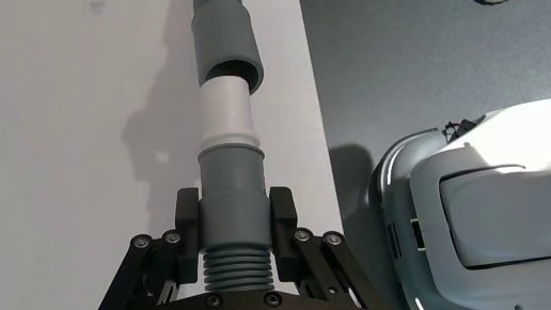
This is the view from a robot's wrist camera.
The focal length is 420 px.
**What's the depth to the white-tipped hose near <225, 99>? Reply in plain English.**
Close to 7.3 in.

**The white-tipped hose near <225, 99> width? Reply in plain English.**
roughly 0.8 in

